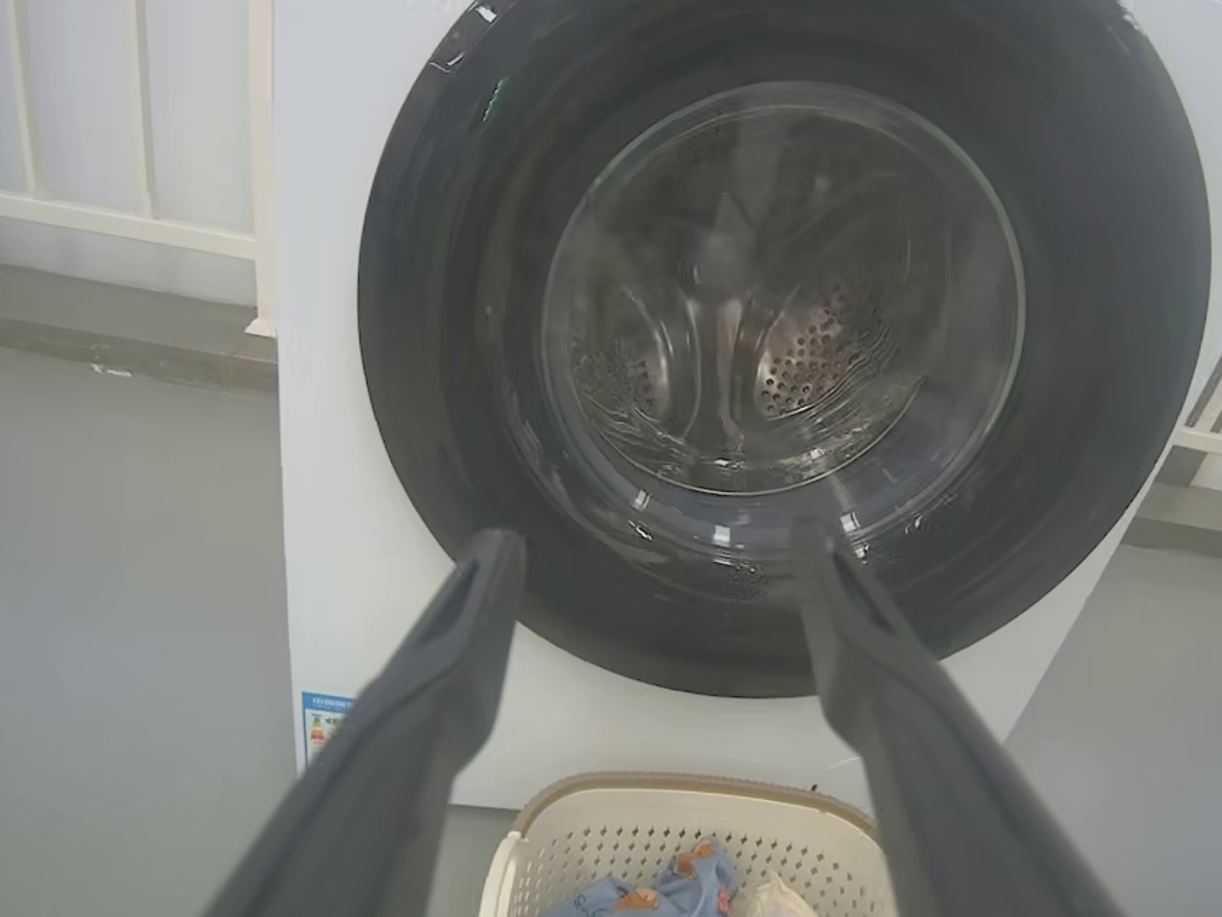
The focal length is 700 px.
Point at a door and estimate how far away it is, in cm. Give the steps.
Location: (1120, 277)
Opposite edges: (358, 308), (1205, 308)
Size in pixels = 1205 - 358 = 847 px
True size ≈ 43.8 cm
Depth = focal length · true size / size in pixels = 700 · 43.8 / 847 = 36.2 cm
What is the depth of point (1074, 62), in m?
0.316
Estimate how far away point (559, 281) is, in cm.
39.1
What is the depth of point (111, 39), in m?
0.955
